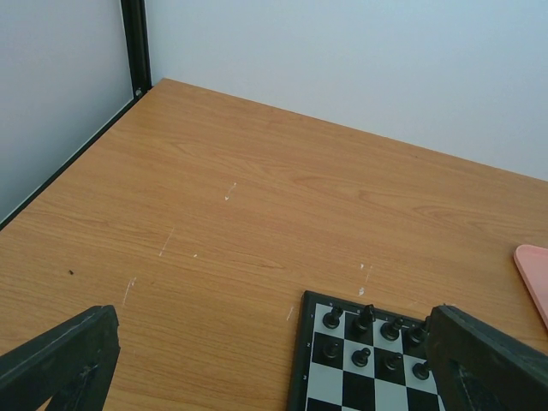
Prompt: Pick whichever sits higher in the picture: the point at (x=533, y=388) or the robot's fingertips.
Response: the robot's fingertips

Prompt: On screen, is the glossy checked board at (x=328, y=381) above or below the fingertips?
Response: below

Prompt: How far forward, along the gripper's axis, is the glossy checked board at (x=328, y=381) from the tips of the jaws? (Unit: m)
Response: 0.142

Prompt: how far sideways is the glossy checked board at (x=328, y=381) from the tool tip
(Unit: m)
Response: 0.052 right

